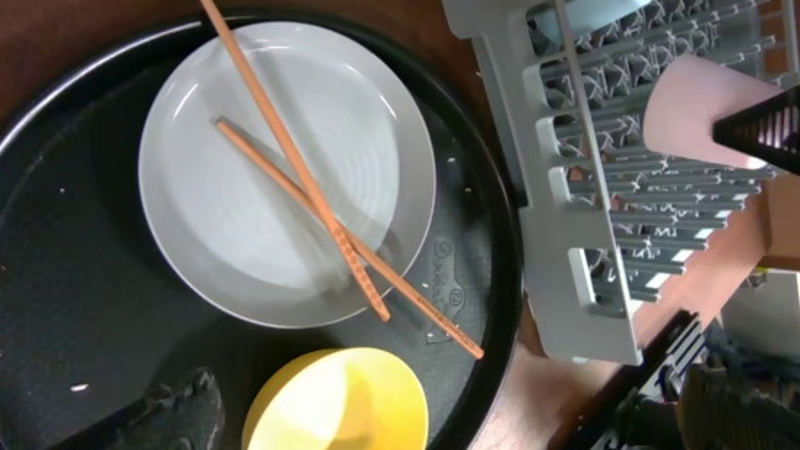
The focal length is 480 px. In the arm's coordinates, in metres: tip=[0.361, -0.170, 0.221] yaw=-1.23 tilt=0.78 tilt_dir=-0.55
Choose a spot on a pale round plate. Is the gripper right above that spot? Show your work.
Pale round plate: at (250, 250)
Going straight down, the gripper lands at: (216, 281)
Offset right in the image ≈ 0.021 m
Offset up in the image ≈ 0.016 m
Image right, in the arm's axes = (cos(yaw), sin(yaw)) = (cos(-1.23), sin(-1.23)) = (0.334, -0.942)
Image up, in the arm's axes = (-sin(yaw), cos(yaw)) = (0.942, 0.334)
Move = offset right · image right + offset up · image up = 0.021 · (0.334, -0.942) + 0.016 · (0.942, 0.334) = (0.022, -0.014) m
Target = tip + move = (0.361, -0.170) + (0.022, -0.014) = (0.383, -0.184) m
Distance to move = √(0.022² + (-0.014)²) = 0.026 m
Lined up (within 0.02 m)? 0.026 ≥ 0.02, so no
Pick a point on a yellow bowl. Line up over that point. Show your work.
Yellow bowl: at (333, 434)
Going straight down, the gripper lands at: (216, 281)
Offset right in the image ≈ 0.078 m
Offset up in the image ≈ -0.112 m
Image right, in the arm's axes = (cos(yaw), sin(yaw)) = (cos(-1.23), sin(-1.23)) = (0.334, -0.942)
Image up, in the arm's axes = (-sin(yaw), cos(yaw)) = (0.942, 0.334)
Move = offset right · image right + offset up · image up = 0.078 · (0.334, -0.942) + (-0.112) · (0.942, 0.334) = (-0.079, -0.111) m
Target = tip + move = (0.361, -0.170) + (-0.079, -0.111) = (0.282, -0.281) m
Distance to move = √((-0.079)² + (-0.111)²) = 0.136 m
Lined up to begin with (within 0.02 m)? 0.136 ≥ 0.02, so no
